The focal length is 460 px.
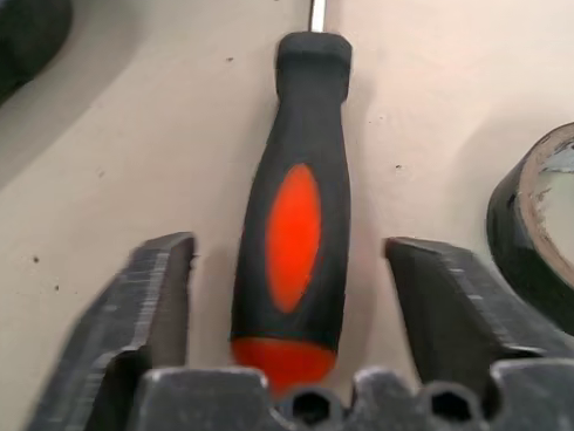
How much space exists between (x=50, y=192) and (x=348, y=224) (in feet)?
0.26

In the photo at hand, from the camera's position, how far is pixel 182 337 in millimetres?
95

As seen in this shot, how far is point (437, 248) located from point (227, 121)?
0.229 feet

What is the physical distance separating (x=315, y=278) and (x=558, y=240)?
2.71 inches

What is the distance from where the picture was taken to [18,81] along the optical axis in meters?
0.13

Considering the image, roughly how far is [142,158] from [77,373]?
7.8 centimetres

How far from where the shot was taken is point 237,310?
0.10 meters

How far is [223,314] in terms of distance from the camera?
0.11 meters

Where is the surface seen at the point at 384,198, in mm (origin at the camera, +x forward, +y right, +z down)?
(126, 26, -5)

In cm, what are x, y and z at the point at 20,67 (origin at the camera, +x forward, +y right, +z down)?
(12.7, -7.5, -4.2)

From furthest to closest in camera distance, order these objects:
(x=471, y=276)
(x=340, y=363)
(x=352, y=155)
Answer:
(x=352, y=155), (x=340, y=363), (x=471, y=276)

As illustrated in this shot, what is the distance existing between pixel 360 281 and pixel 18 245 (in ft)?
0.29

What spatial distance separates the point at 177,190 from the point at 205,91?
0.03 metres

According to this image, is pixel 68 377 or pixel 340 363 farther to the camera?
pixel 340 363

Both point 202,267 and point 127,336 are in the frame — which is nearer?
point 127,336

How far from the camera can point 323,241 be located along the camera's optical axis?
0.10 m

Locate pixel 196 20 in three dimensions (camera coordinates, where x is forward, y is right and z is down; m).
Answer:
(0.149, -0.029, -0.062)

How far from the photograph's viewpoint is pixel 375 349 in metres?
0.11

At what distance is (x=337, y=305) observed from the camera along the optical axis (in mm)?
100

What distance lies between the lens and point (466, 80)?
0.14 metres

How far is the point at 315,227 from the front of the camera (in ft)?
0.34

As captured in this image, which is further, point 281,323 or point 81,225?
point 81,225

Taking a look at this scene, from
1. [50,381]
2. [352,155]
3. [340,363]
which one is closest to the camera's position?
[50,381]
